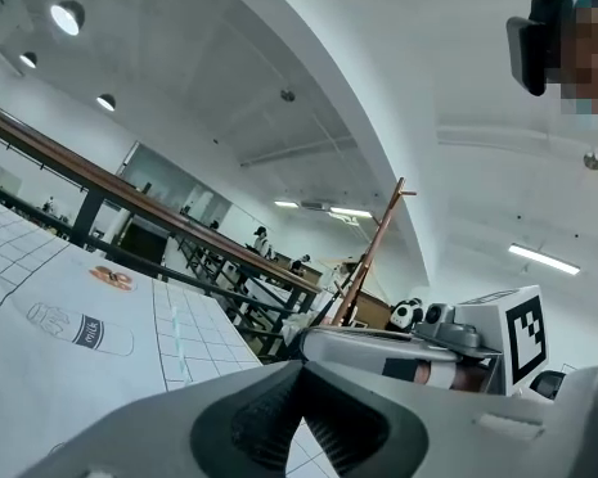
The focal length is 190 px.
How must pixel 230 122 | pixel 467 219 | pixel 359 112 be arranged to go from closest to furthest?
pixel 359 112
pixel 467 219
pixel 230 122

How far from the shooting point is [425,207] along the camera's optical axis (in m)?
2.322

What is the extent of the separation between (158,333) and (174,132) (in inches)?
242.10

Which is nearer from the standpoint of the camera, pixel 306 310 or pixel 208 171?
pixel 306 310

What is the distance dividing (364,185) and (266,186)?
3424 mm

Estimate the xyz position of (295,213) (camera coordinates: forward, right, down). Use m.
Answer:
(6.518, -0.127, -0.844)

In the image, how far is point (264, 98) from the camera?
332.8cm

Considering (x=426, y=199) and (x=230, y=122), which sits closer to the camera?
(x=426, y=199)

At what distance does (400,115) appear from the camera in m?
1.536

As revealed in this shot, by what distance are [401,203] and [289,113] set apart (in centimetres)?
282.8

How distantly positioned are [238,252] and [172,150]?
563.8 centimetres

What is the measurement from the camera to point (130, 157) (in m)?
4.352

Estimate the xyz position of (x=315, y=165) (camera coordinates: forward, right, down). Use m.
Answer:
(4.407, 0.380, -1.708)

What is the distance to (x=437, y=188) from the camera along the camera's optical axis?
2.597 meters

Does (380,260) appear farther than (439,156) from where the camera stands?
Yes

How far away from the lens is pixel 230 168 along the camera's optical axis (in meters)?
5.844

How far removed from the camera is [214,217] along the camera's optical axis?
583.9 centimetres

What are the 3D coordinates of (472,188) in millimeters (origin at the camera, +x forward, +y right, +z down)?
(2481, 2727, -896)

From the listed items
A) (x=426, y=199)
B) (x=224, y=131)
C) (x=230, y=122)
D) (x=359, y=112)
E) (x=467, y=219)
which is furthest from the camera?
(x=224, y=131)

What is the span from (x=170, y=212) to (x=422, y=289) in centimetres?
454.8

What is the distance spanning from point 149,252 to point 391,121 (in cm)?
575.8

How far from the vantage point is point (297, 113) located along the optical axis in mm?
3349

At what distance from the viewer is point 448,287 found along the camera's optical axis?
3408 mm
